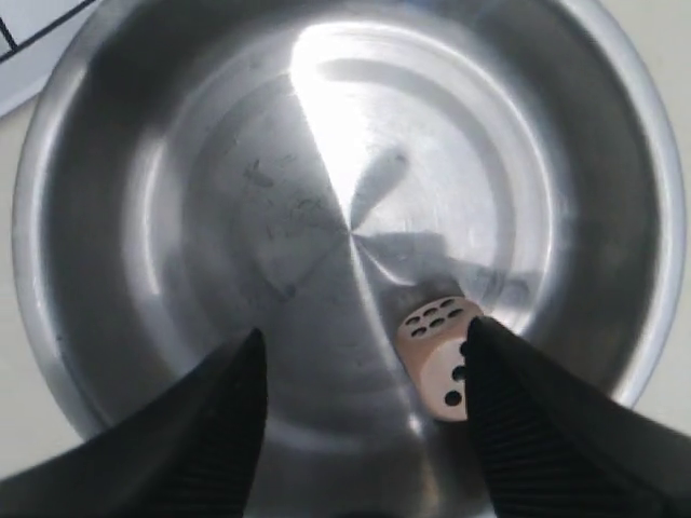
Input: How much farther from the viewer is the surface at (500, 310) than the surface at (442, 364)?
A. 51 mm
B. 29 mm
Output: B.
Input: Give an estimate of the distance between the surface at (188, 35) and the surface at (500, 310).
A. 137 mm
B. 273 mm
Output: A.
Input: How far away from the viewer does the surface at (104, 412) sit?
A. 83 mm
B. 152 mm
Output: B.
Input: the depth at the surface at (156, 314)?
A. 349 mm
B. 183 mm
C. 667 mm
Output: B.
